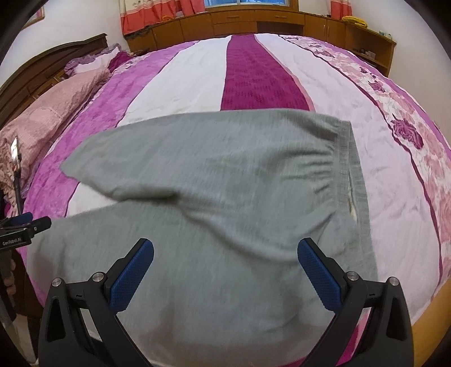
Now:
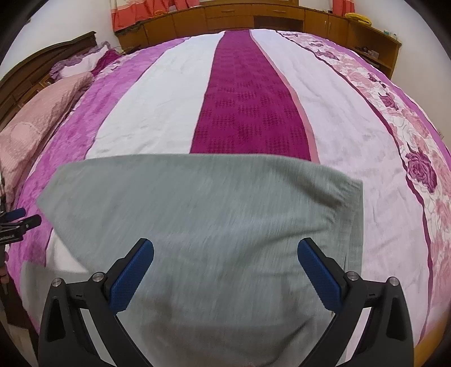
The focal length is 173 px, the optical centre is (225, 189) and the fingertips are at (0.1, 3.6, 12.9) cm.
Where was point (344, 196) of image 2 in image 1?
[338, 130]
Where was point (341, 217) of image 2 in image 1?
[339, 145]
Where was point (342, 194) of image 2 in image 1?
[336, 129]
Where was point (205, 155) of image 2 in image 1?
[232, 110]
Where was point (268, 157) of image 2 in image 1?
[281, 110]
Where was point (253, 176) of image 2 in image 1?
[271, 122]
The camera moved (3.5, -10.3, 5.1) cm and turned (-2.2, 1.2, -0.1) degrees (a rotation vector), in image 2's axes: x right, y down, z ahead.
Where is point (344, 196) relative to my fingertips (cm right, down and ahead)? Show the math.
Match in image 1: (338, 130)
Lens distortion: too large to triangulate
Estimated depth ≈ 15.5 cm
Right of the camera ≈ 12.9 cm
Down from the camera ≈ 0.7 cm
From the fingertips = (right, down, depth) - fingertips = (12.9, 0.7, 15.5) - (0.1, 3.6, 12.9) = (12.8, -2.9, 2.6) cm
Between the fingers? no
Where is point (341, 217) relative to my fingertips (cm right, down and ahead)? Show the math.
Match in image 1: (339, 145)
Lens distortion: too large to triangulate
Estimated depth ≈ 15.7 cm
Right of the camera ≈ 12.6 cm
Down from the camera ≈ 3.0 cm
From the fingertips = (right, down, depth) - fingertips = (12.6, 3.0, 15.7) - (0.1, 3.6, 12.9) = (12.5, -0.6, 2.8) cm
Between the fingers? no
